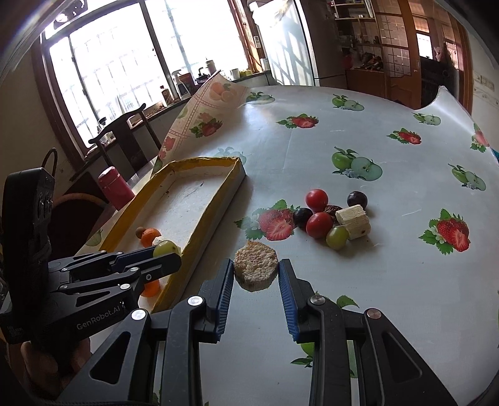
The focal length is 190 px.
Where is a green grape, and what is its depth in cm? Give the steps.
Pixel: (336, 237)
Opposite edges: (332, 248), (343, 225)
Span in the image = √((343 - 332)² + (248 - 225)²) = 25 px
Real span ≈ 2.7 cm
Depth = focal length · real span / span in the image = 190 · 2.7 / 25 = 20.5 cm
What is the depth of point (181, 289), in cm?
20.3
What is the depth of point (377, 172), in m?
0.26
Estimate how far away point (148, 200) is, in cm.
35.2
